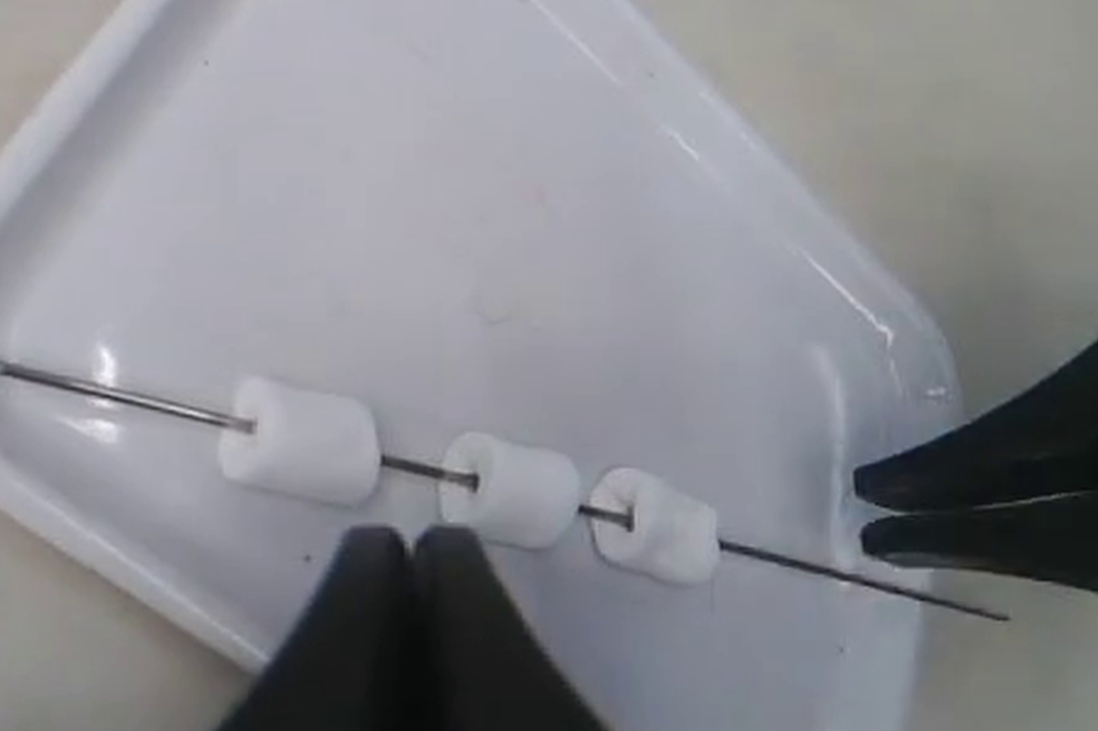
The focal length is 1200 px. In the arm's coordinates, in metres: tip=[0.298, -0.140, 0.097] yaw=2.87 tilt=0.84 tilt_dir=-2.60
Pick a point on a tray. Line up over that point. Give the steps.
Tray: pixel (373, 150)
Going straight down, the gripper lands at: (26, 590)
Error right in the picture ≈ 0.070 m
Error up in the picture ≈ 0.091 m
Picture right, in the arm's axes = (cos(yaw), sin(yaw)) = (cos(2.87), sin(2.87)) = (-0.963, 0.268)
Picture up, in the arm's axes = (-sin(yaw), cos(yaw)) = (-0.268, -0.963)
Move = error right × picture right + error up × picture up = 0.070 × (-0.963, 0.268) + 0.091 × (-0.268, -0.963) = (-0.092, -0.069) m
Goal = tip + move = (0.298, -0.140) + (-0.092, -0.069) = (0.206, -0.209) m
Length of the move = √((-0.092)² + (-0.069)²) = 0.115 m
Already lined up (within 0.02 m)? 0.115 ≥ 0.02, so no
